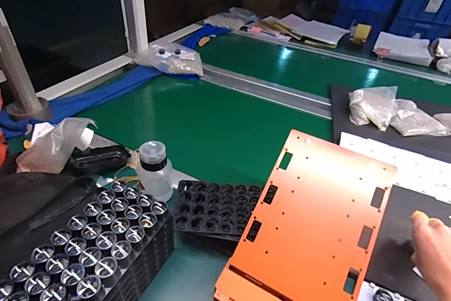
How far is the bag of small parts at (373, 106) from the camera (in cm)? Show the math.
Edges: (348, 106), (396, 106)
Physical size ~ 14.2 cm
Size in the image = 396 - 348 = 48 px
Focal length ~ 260 px
Distance = focal length * physical size / size in the image = 260 * 14.2 / 48 = 76.9 cm
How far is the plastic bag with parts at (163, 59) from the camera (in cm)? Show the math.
Edges: (133, 58), (202, 65)
Physical size ~ 25.1 cm
Size in the image = sqrt((202 - 133)**2 + (65 - 58)**2) = 69 px
Distance = focal length * physical size / size in the image = 260 * 25.1 / 69 = 94.6 cm
